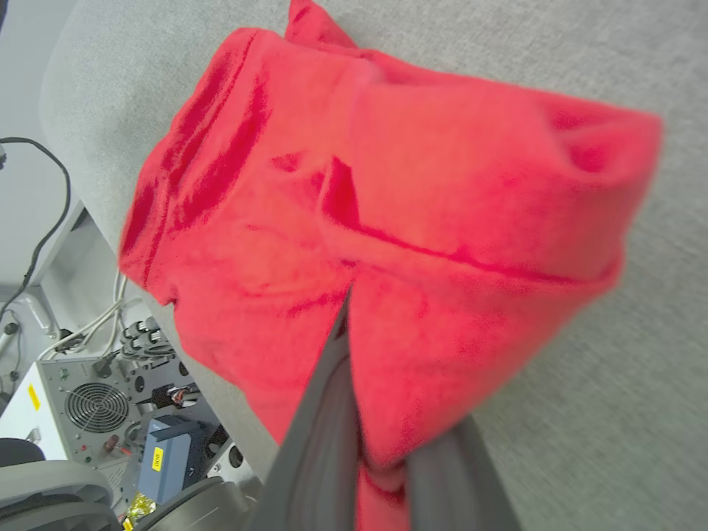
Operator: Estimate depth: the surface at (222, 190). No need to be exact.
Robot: ~19 centimetres
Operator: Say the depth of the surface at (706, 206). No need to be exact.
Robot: ~12 centimetres
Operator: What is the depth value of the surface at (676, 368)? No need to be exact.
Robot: ~12 centimetres
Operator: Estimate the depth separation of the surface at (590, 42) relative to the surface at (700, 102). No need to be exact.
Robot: ~2 centimetres
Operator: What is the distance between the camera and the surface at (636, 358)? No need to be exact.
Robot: ~13 centimetres
